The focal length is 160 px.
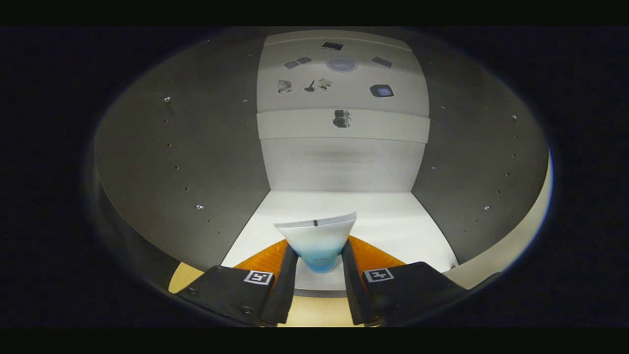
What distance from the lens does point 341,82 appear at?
0.264 metres

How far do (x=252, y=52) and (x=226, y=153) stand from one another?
8.40 inches

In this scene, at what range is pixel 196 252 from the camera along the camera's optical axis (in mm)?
129

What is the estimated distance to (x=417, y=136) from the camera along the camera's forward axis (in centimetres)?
28.4

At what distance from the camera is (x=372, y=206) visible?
12.43 inches

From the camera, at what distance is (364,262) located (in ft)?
0.283

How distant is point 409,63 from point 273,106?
316 millimetres

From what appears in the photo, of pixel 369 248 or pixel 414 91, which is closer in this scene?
pixel 369 248

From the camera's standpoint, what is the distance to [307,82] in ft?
0.886

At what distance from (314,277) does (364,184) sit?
241mm

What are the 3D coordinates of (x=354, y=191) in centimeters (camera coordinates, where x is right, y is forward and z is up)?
(9.8, 36.3, -4.9)

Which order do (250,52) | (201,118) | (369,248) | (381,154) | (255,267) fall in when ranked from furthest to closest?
(381,154) > (250,52) > (201,118) > (369,248) > (255,267)

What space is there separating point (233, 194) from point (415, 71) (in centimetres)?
44.0

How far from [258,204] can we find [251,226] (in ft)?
0.212

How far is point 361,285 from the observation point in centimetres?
6.1

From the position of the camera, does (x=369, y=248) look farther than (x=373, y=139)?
No

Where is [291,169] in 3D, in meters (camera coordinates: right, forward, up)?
(-0.051, 0.351, 0.003)

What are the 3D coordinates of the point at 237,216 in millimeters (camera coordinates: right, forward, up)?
(-133, 240, -79)

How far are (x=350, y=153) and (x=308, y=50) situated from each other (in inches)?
9.38

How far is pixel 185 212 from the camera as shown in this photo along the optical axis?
4.89 inches

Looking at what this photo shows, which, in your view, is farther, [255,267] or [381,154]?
[381,154]

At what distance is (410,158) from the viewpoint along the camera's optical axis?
12.17 inches

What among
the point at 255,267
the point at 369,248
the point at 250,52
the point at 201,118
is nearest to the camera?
the point at 255,267
